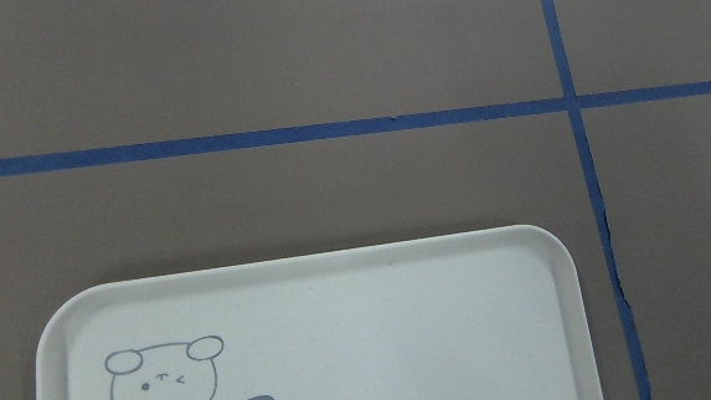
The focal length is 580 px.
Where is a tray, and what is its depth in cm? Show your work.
Location: (462, 326)
Endpoints: (50, 322), (586, 322)
Size in the image = 586 - 50 = 536 px
Real size ≈ 30.9 cm
Depth = focal length × real size / size in the image = 580 × 30.9 / 536 = 33.4 cm
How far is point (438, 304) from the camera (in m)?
0.355
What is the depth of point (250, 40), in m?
0.371
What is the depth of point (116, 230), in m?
0.325
